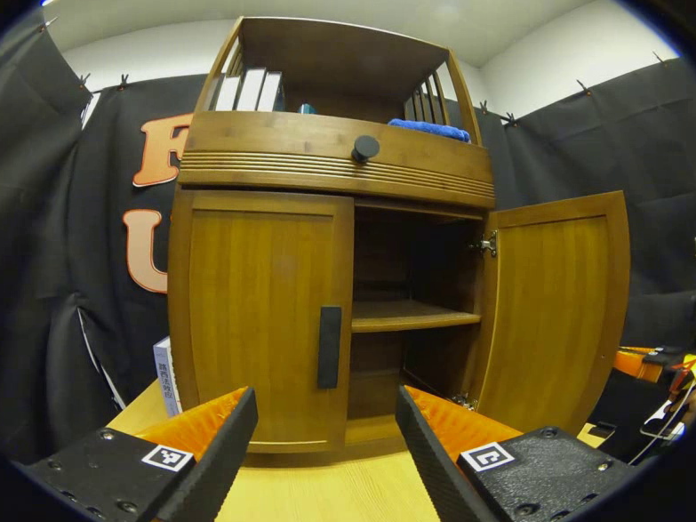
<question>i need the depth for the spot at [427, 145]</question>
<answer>0.466 meters.</answer>
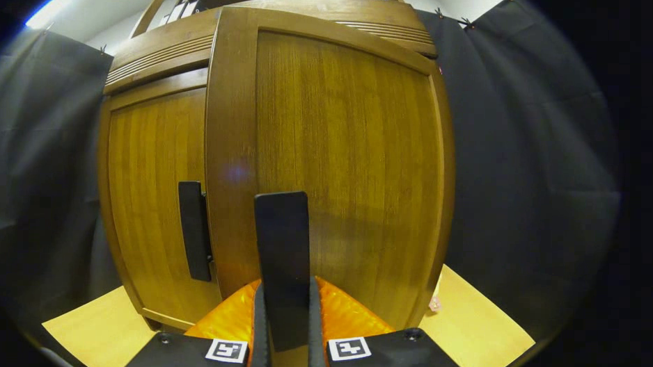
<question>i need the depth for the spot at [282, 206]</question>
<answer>0.124 meters.</answer>
